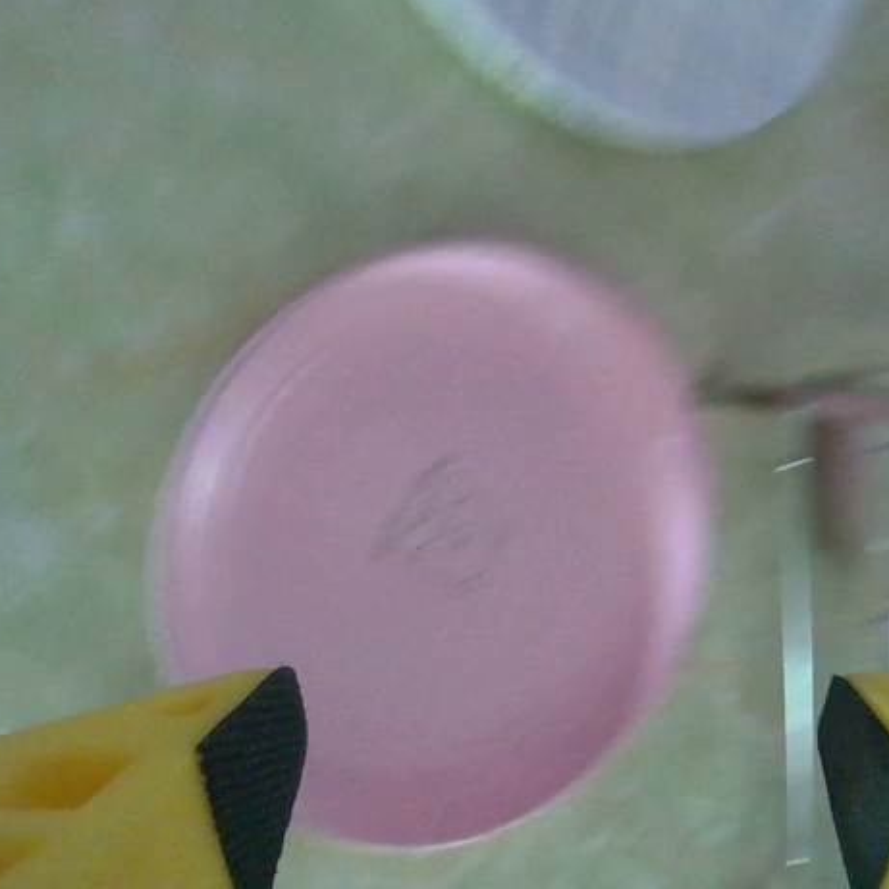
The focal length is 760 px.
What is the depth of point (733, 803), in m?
0.367
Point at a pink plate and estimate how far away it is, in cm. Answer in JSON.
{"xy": [436, 494], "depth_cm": 27.1}
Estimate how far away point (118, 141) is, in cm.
21.1
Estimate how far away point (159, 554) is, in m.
0.224
